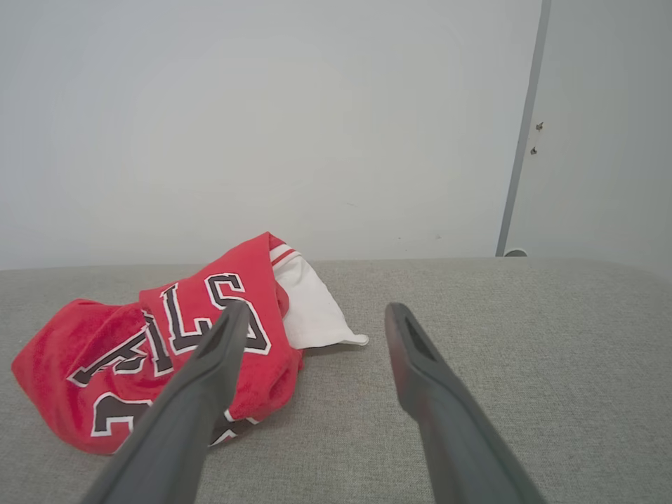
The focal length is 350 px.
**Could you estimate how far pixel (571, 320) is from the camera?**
around 31.5 cm

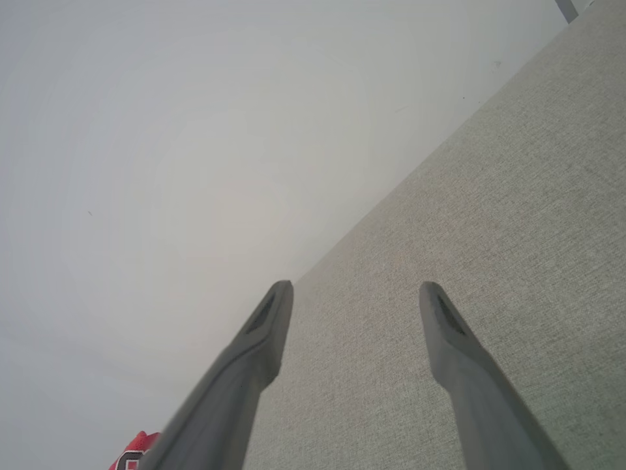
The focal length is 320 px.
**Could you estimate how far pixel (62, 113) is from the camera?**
around 55.8 cm

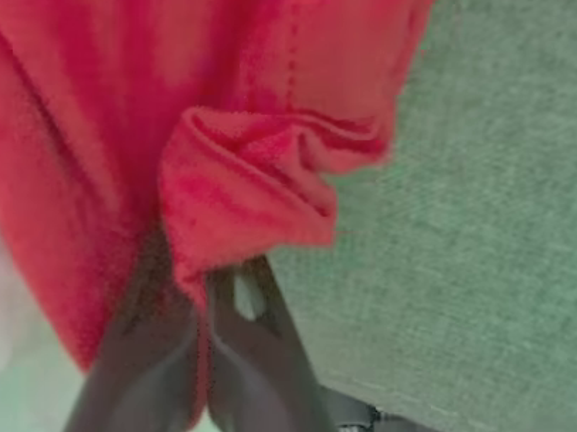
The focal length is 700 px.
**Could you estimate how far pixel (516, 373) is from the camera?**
around 12.0 cm

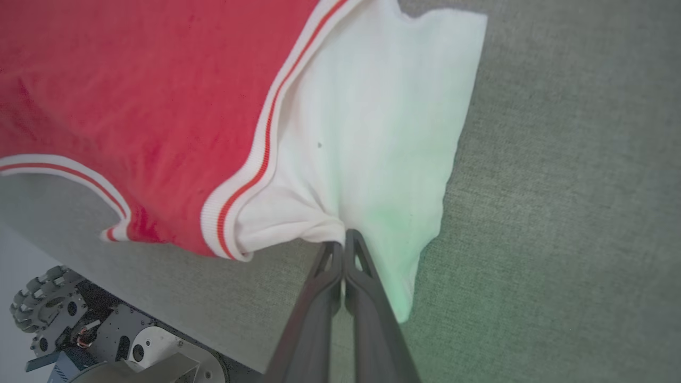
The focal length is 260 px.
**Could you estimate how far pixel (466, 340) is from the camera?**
around 13.0 cm

